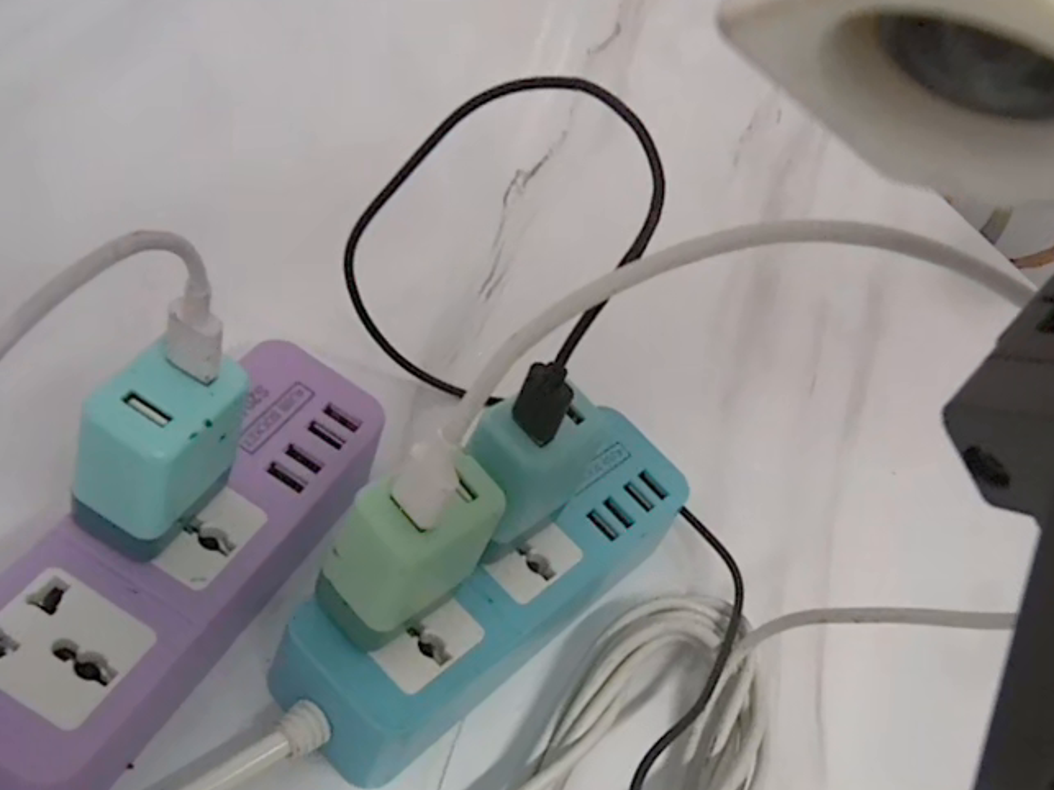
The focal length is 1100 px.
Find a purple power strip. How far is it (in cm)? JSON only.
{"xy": [64, 664], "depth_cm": 27.6}
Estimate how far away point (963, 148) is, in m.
0.091
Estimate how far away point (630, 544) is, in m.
0.382
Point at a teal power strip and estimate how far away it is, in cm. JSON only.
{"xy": [404, 692], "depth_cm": 31.0}
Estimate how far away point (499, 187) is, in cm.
51.3
